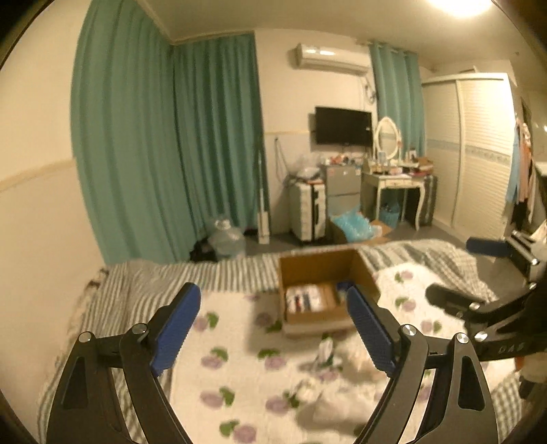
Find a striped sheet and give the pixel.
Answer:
(144, 280)

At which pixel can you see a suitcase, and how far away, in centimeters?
[307, 209], 188.2 centimeters

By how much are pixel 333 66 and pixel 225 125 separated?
129.7cm

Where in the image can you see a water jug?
(227, 236)

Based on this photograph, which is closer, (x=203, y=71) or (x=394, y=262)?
(x=394, y=262)

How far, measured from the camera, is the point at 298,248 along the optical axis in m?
2.018

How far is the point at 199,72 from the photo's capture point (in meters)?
1.594

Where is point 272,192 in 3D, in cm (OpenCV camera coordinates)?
(0.1, -39.6, 217.3)

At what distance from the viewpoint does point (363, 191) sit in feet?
6.861

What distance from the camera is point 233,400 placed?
0.956 ft

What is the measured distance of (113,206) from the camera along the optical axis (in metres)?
0.821

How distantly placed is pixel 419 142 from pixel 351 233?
5.780 ft

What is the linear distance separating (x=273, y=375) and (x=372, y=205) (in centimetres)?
214.7

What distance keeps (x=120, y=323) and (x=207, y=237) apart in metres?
1.782

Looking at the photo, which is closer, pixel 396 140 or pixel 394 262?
pixel 394 262

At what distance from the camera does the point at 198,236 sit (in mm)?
2151

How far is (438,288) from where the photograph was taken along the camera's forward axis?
11.4 centimetres

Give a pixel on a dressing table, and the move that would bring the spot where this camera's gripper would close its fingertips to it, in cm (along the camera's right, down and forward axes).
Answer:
(396, 181), offset (127.2, -53.5, 174.8)

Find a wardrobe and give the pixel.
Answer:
(478,154)

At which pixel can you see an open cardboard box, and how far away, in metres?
(320, 270), 0.536 metres

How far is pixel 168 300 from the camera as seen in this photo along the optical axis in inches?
17.09

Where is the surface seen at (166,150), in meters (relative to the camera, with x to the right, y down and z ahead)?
(-0.891, -0.669, 1.523)

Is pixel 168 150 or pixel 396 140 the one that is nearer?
pixel 168 150
